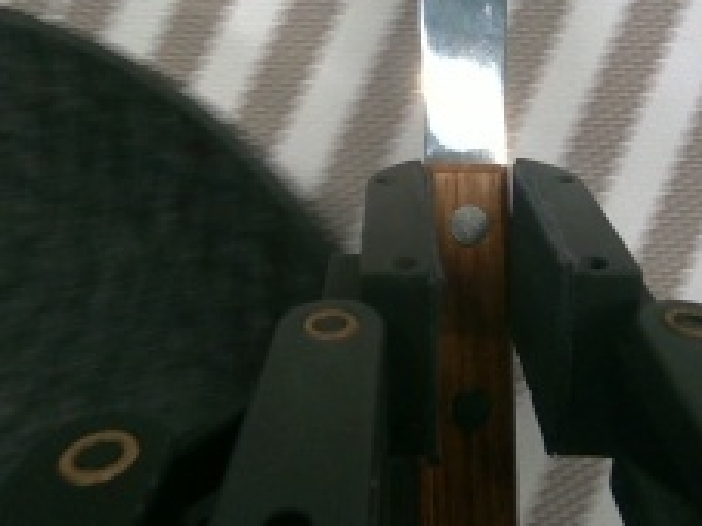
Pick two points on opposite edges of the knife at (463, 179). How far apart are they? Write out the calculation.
Actual span ≈ 1.0 cm
Edge pixels: (432, 179), (506, 179)
Apparent span = 506 − 432 = 74 px
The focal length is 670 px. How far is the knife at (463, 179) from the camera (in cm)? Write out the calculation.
Depth = focal length × actual span / apparent span = 670 × 1.0 / 74 = 9.1 cm
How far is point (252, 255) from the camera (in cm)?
12.3
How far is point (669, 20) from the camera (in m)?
0.146
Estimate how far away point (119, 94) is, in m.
0.123
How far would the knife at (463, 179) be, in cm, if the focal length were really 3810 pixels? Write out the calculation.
Depth = focal length × actual span / apparent span = 3810 × 1.0 / 74 = 51.5 cm
